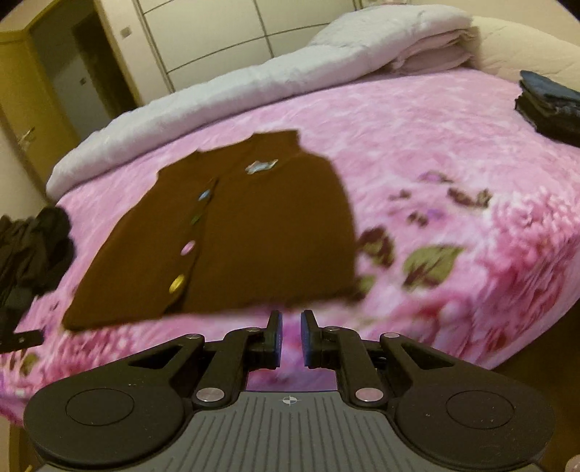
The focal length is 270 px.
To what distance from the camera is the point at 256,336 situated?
0.097 meters

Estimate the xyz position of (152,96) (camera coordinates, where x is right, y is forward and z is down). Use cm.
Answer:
(-108.0, 165.1, -120.8)

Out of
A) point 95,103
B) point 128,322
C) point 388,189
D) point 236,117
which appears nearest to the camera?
point 128,322

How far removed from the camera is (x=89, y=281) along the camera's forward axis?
35.6cm

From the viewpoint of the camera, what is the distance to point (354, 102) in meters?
0.643

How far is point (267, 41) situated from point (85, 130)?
231.8cm

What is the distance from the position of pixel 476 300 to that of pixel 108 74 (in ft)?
11.214

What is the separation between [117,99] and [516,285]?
3.360 meters

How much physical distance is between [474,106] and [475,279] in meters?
0.557

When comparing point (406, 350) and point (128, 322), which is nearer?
point (406, 350)

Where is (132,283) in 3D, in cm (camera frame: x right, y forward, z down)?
(-21.9, 32.6, 4.4)

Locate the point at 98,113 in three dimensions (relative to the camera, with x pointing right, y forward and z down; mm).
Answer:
(-2163, 2166, -1552)

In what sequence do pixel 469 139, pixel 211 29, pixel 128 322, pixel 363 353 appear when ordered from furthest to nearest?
pixel 211 29
pixel 469 139
pixel 128 322
pixel 363 353

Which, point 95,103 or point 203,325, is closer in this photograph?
point 203,325

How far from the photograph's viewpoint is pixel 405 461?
3.5cm

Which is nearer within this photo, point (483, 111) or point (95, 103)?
point (483, 111)

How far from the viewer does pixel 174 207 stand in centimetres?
44.2

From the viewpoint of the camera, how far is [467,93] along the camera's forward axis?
1.850ft

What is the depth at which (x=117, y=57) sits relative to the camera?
4.448 feet

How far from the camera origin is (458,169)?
337mm

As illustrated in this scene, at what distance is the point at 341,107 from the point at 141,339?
672 millimetres

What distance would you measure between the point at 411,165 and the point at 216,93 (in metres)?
0.683

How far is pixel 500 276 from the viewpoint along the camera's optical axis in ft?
0.722
